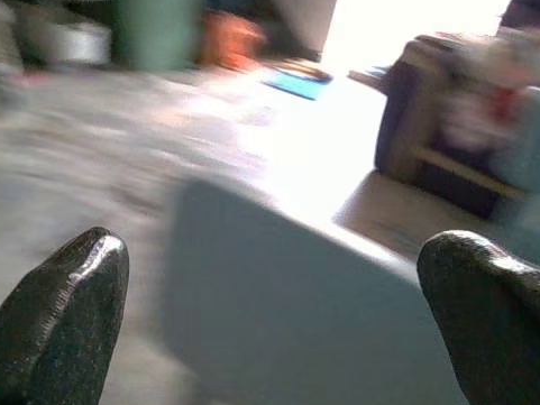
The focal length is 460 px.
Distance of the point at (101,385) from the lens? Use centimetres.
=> approx. 8.7 centimetres
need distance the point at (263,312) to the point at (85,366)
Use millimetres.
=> approx. 295 millimetres
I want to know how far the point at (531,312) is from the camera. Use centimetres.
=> approx. 7.1 centimetres
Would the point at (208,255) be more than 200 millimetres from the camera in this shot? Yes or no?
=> yes
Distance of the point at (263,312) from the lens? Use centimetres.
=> approx. 36.2 centimetres
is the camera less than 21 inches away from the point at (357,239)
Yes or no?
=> yes
